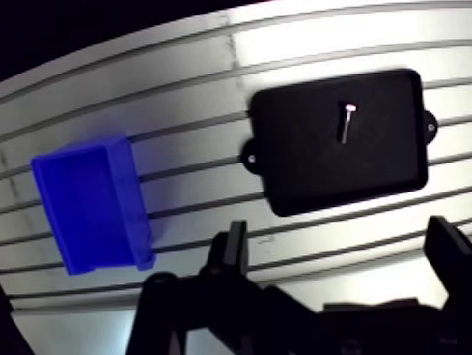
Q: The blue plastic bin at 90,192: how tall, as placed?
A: Approx. 0.076 meters
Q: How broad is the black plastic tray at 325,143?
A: Approx. 0.150 meters
